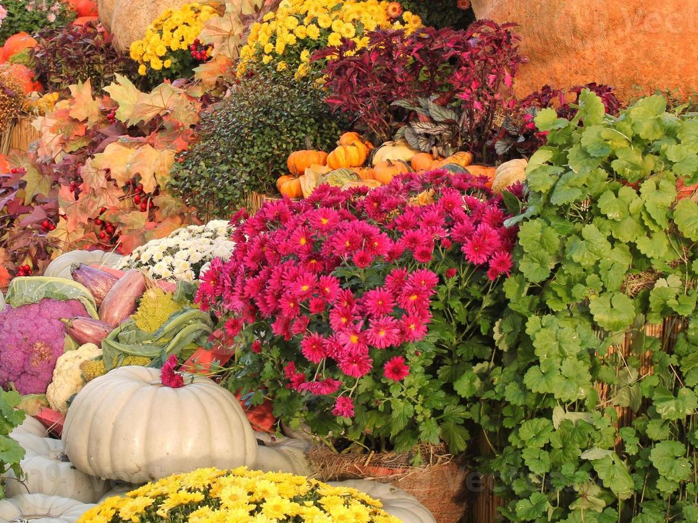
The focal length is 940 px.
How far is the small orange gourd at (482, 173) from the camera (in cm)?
352.0
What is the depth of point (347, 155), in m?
4.082
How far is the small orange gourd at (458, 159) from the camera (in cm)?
363.7
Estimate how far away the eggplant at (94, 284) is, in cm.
382.0
